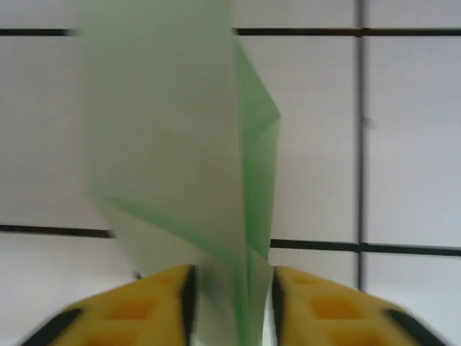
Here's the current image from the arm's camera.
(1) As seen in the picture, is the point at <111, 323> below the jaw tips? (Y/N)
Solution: Y.
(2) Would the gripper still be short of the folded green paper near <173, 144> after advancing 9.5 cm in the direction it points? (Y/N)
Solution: N
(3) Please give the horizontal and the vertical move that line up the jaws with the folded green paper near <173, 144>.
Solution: The gripper is lined up with the folded green paper near <173, 144> once it moves 2.8 cm to the left and 2.6 cm up.
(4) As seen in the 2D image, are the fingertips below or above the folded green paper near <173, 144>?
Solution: The fingertips appear below the folded green paper near <173, 144> in the 2D image.
